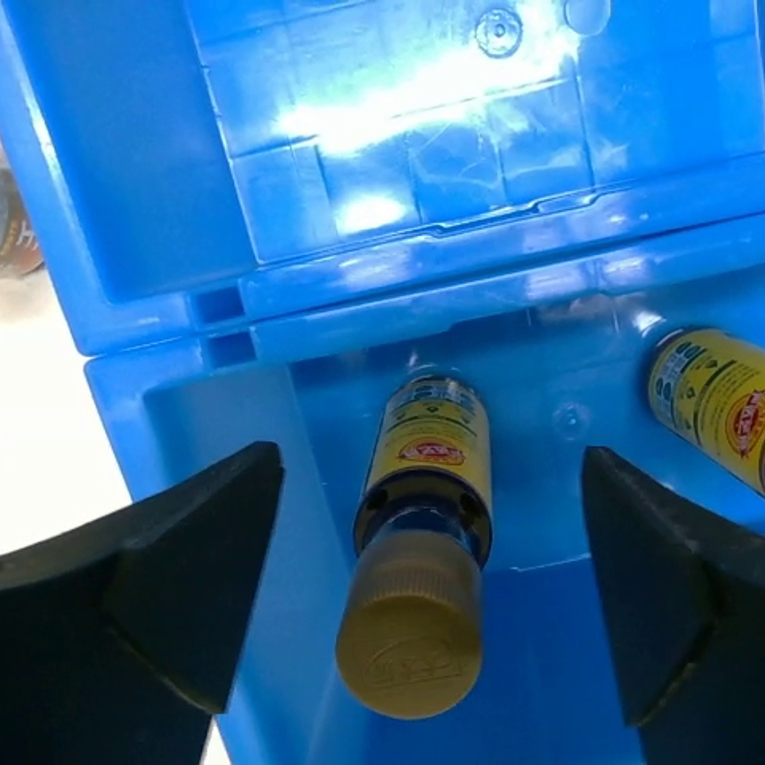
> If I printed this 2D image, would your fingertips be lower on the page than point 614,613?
no
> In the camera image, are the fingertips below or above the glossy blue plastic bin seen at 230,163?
below
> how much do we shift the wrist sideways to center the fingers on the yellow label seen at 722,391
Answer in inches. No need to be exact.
3 in to the right
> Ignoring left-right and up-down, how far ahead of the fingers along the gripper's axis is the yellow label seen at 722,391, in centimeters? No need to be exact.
around 4 cm
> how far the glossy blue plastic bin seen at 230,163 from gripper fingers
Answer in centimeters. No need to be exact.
around 16 cm
